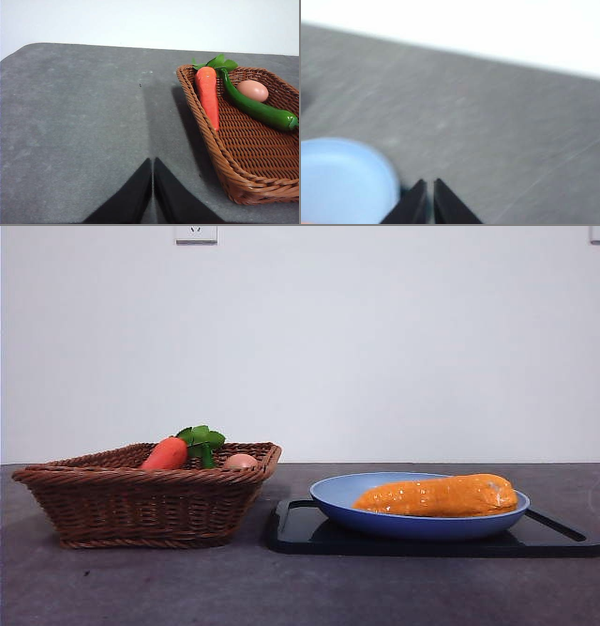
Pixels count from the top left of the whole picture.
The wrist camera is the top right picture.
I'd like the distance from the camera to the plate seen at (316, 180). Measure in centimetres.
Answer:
Approx. 41.4 cm.
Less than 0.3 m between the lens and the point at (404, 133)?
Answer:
No.
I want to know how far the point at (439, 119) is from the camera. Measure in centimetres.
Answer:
Approx. 56.5 cm.
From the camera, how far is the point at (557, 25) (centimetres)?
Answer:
Approx. 69.1 cm.
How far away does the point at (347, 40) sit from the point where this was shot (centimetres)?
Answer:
Approx. 76.3 cm.
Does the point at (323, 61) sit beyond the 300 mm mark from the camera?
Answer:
Yes.
